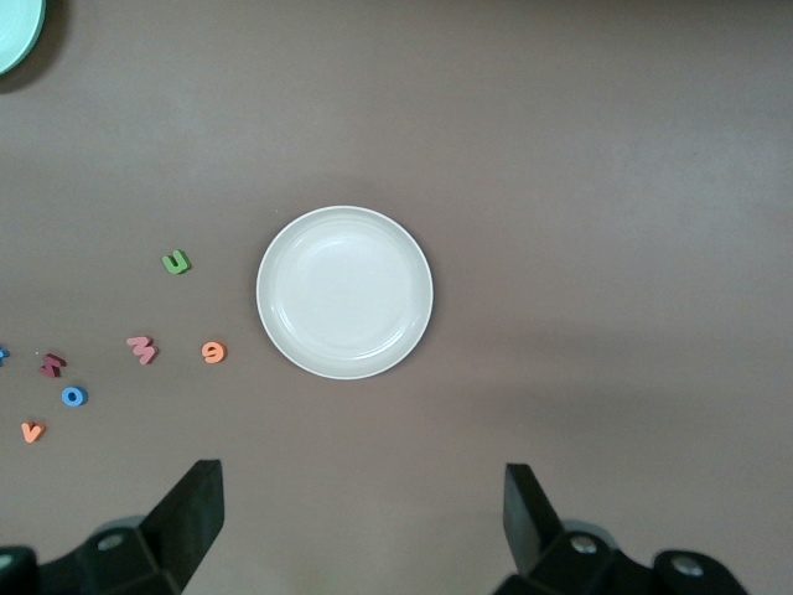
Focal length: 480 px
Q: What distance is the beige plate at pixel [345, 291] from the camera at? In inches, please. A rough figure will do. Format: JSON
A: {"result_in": 22}
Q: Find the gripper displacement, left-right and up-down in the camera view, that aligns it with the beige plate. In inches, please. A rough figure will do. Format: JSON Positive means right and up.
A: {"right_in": -2, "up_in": 1}
